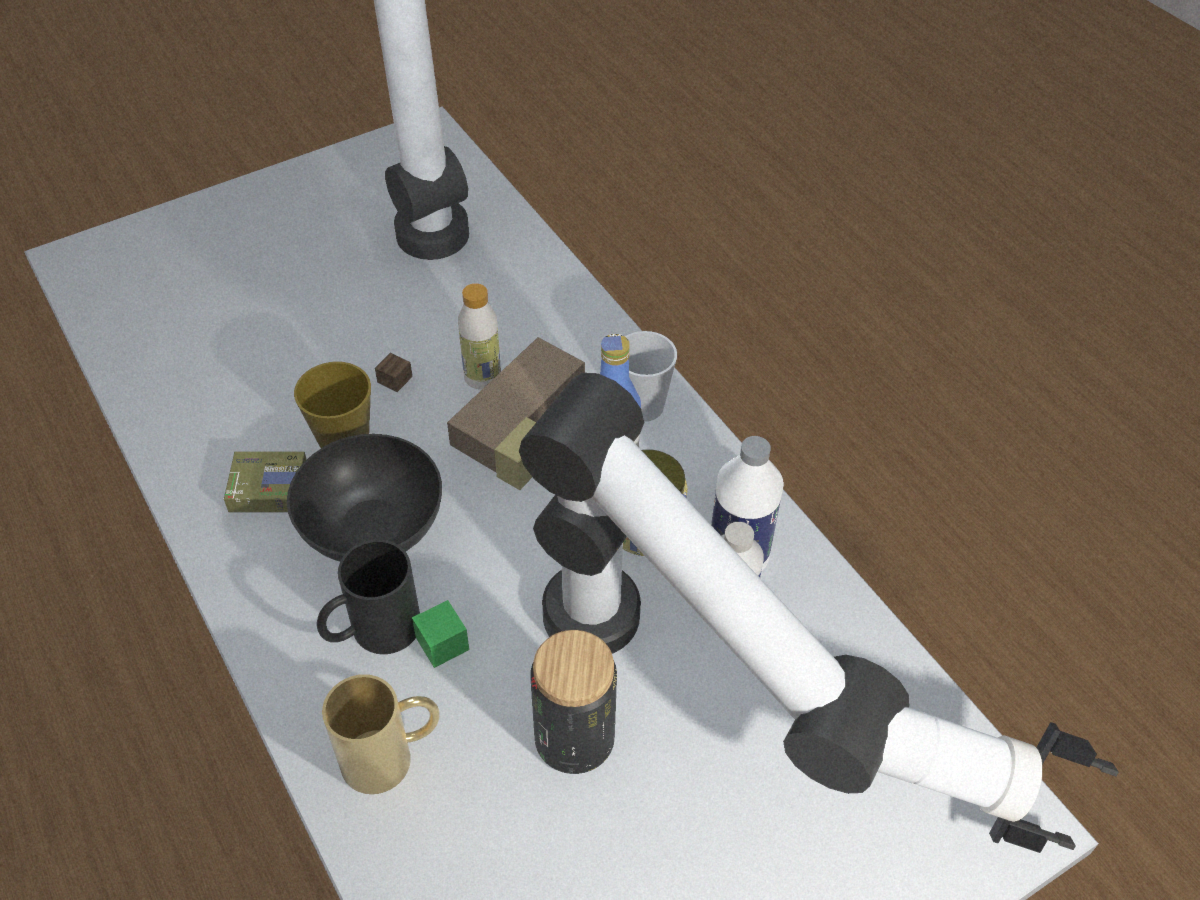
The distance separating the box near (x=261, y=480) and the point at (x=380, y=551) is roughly 0.22 m.
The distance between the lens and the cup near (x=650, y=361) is 1.56 m.
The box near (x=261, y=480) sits 1.47 m from the camera.
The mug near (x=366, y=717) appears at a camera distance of 1.27 m.
